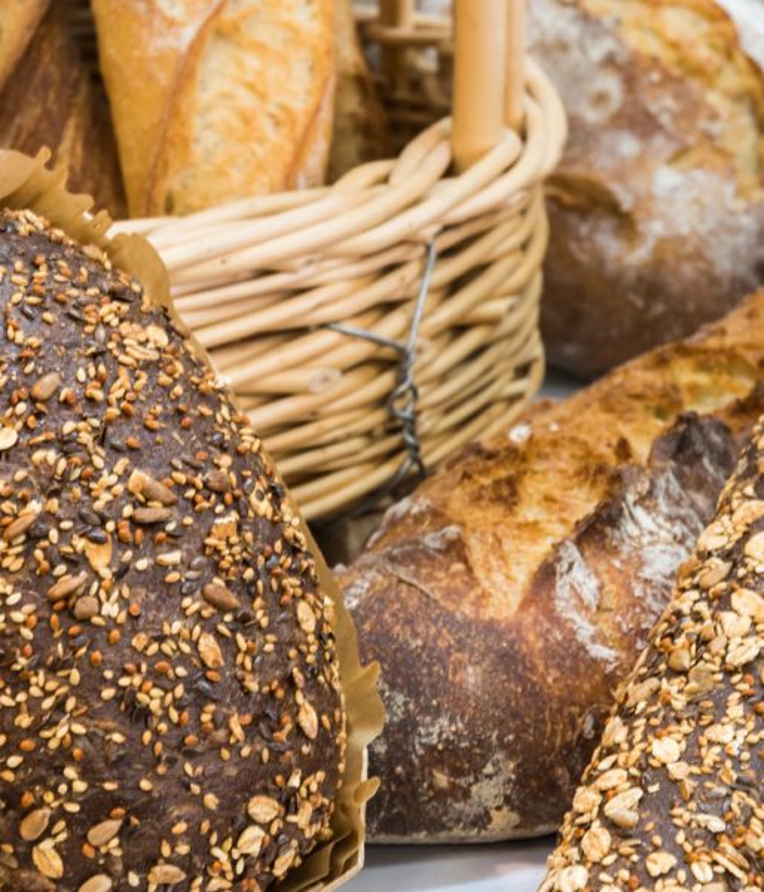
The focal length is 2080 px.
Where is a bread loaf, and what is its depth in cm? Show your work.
Position in the image: (684, 732)
Edge pixels: (639, 888), (760, 424)
Span in pixels = sqrt((760 - 639)^2 + (888 - 424)^2) = 480 px
True span ≈ 14.0 cm
Distance = focal length * true span / span in pixels = 2080 * 14.0 / 480 = 60.7 cm
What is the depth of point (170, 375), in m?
0.584
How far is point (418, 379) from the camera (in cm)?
79.5
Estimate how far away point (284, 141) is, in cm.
78.2
